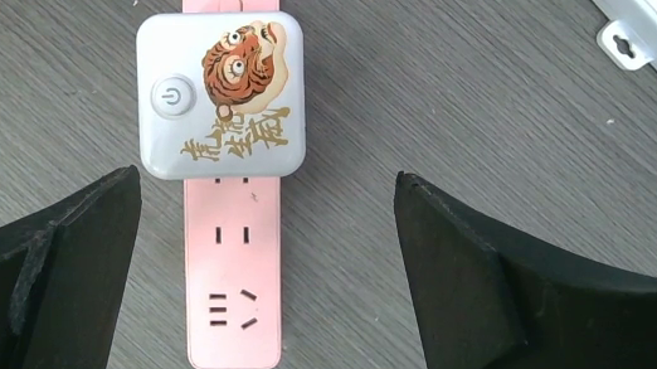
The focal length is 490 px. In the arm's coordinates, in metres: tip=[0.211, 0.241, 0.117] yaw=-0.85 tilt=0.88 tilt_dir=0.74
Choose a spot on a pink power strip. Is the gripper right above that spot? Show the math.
Pink power strip: at (232, 214)
Spot straight below the gripper: (267, 179)
Offset right in the image ~ -0.018 m
Offset up in the image ~ -0.022 m
Image right, in the arm's axes = (cos(yaw), sin(yaw)) = (cos(-0.85), sin(-0.85)) = (0.660, -0.751)
Image up, in the arm's axes = (-sin(yaw), cos(yaw)) = (0.751, 0.660)
Move = offset right * image right + offset up * image up = -0.018 * (0.660, -0.751) + (-0.022) * (0.751, 0.660) = (-0.028, -0.001) m
Target = tip + move = (0.211, 0.241) + (-0.028, -0.001) = (0.183, 0.240) m
Distance to move = sqrt((-0.028)**2 + (-0.001)**2) = 0.028 m
Lined up (within 0.02 m)? 0.028 >= 0.02, so no
